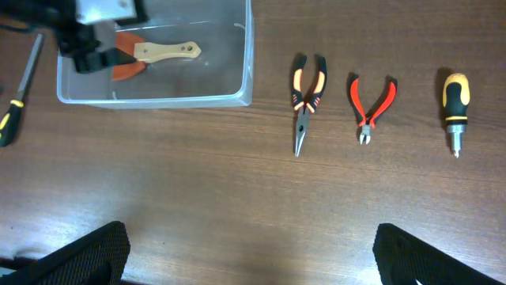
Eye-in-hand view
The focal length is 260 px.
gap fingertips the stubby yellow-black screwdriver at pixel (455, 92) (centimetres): 41.2
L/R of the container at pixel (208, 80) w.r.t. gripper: left
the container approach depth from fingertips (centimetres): 40.2
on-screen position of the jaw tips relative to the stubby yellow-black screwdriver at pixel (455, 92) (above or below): below
